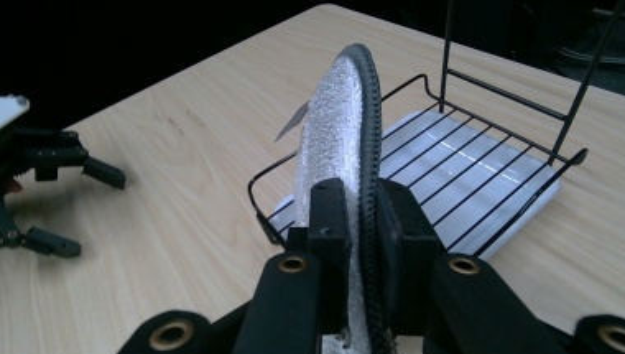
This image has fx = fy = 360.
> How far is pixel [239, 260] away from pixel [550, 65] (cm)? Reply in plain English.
My estimate is 162.9 cm.
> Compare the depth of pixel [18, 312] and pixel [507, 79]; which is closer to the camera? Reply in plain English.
Pixel [18, 312] is closest.
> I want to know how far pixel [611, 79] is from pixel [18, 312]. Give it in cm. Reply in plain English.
It's about 179.5 cm.
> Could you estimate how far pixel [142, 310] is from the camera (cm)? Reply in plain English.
27.4 cm or so.
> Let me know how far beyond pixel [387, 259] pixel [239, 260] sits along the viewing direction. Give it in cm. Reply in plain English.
Around 20.5 cm, I think.
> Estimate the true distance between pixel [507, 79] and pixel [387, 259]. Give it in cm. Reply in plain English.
It comes to 37.5 cm.
